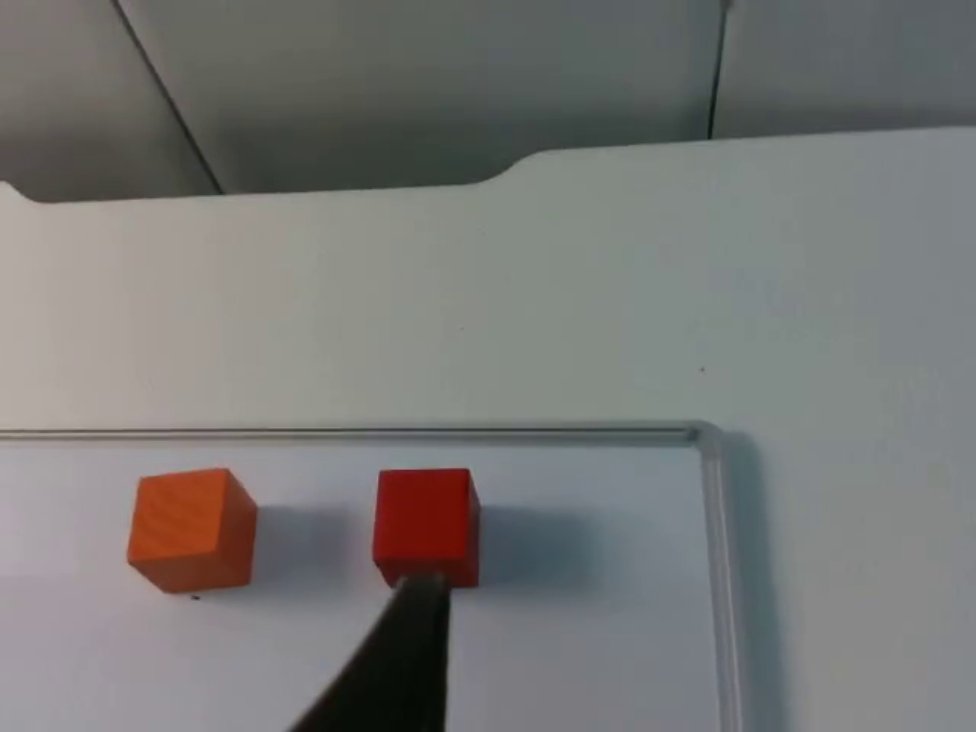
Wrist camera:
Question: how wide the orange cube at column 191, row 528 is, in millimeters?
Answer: approx. 69 millimeters

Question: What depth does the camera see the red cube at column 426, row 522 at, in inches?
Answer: approx. 18.7 inches

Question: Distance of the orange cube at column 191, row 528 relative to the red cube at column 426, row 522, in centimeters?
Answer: approx. 12.4 centimeters

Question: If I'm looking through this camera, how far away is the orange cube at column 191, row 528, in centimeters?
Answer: approx. 48.8 centimeters

